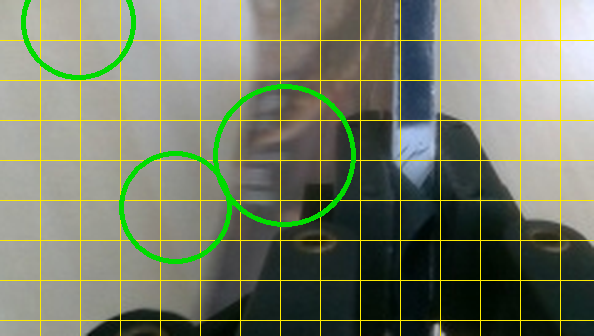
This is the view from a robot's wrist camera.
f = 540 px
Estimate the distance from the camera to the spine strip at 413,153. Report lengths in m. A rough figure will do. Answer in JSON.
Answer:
{"result_m": 0.08}
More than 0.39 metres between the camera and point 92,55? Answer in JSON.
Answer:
{"result": false}
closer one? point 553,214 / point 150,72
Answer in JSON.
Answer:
{"result": "point 150,72"}
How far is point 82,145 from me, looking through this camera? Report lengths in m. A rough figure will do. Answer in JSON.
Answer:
{"result_m": 0.24}
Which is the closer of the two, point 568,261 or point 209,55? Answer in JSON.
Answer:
{"result": "point 568,261"}
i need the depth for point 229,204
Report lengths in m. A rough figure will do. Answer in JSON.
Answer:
{"result_m": 0.26}
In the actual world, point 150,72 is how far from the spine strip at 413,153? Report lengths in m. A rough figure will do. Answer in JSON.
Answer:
{"result_m": 0.20}
